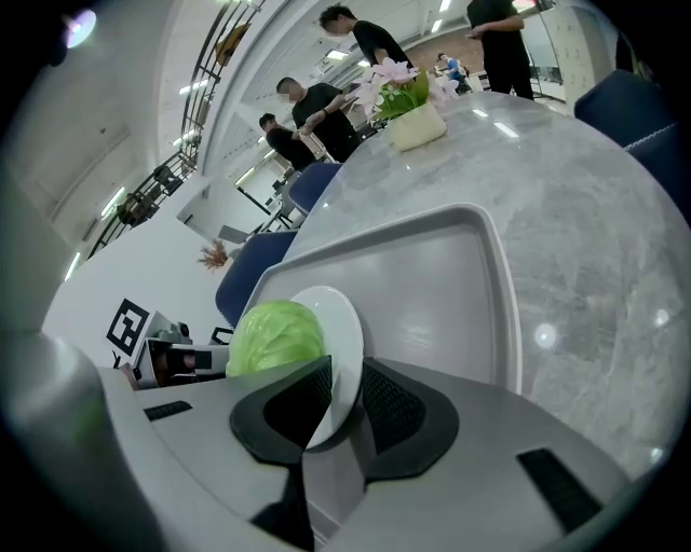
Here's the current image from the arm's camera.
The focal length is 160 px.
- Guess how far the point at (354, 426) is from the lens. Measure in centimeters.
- 10.2 cm from the camera.
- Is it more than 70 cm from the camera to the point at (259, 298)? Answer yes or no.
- no
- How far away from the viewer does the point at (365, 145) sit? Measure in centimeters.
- Roughly 64.2 cm.
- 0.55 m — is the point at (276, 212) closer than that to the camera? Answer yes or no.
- no
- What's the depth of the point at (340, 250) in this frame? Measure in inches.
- That's 8.1 in.
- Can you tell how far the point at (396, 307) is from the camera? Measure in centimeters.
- About 12.7 cm from the camera.
